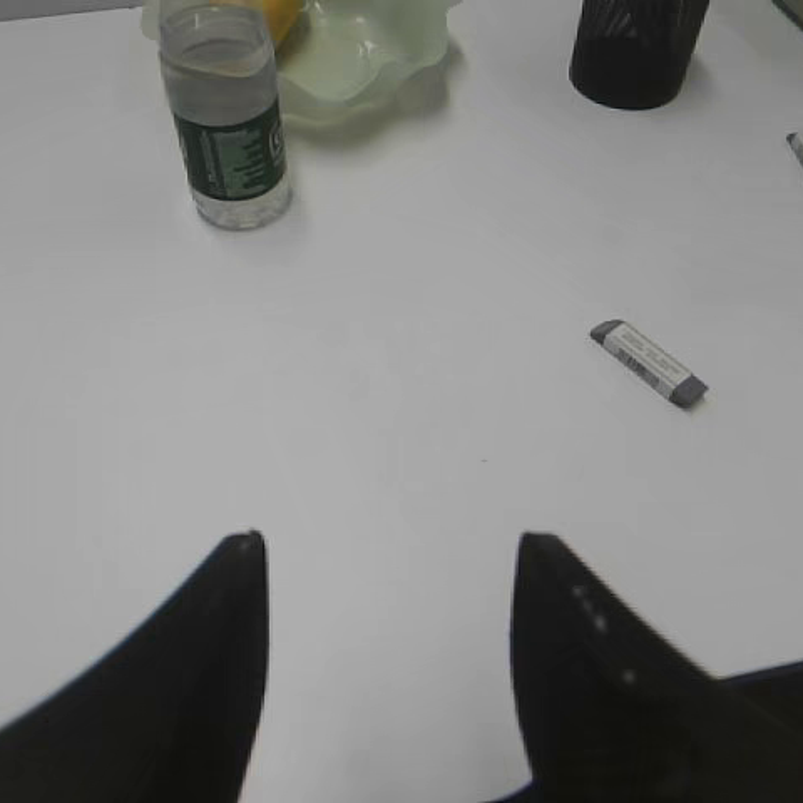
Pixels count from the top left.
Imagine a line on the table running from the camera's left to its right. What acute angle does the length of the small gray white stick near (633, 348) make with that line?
51 deg
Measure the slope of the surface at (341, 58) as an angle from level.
1 deg
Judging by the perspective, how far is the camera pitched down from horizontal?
55 deg
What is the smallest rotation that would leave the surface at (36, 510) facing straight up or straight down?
0 deg
